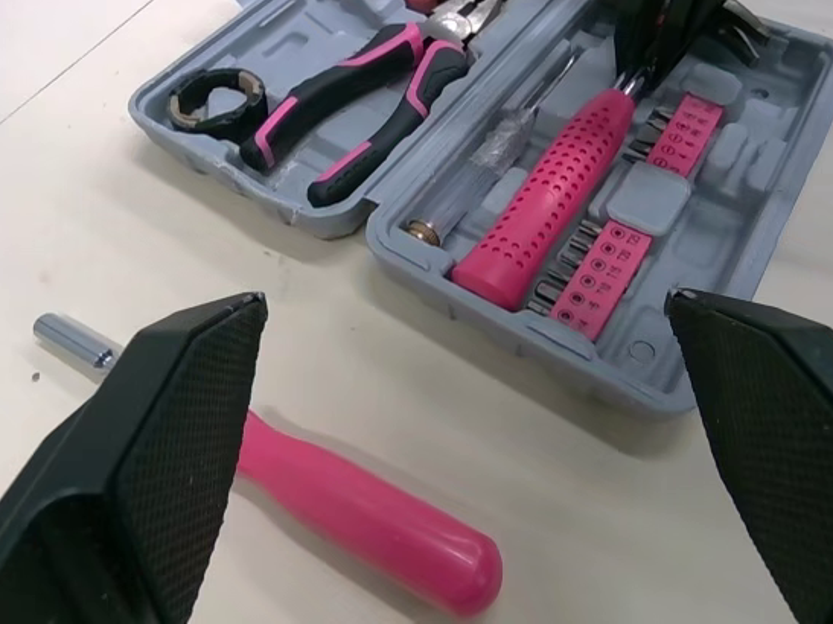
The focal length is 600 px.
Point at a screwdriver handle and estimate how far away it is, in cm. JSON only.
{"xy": [500, 270], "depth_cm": 19.3}
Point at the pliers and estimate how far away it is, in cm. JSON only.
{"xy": [428, 46], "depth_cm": 27.6}
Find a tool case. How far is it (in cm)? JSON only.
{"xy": [716, 227], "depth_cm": 22.1}
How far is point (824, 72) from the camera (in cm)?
24.7
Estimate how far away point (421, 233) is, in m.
0.21
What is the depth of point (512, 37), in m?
0.27
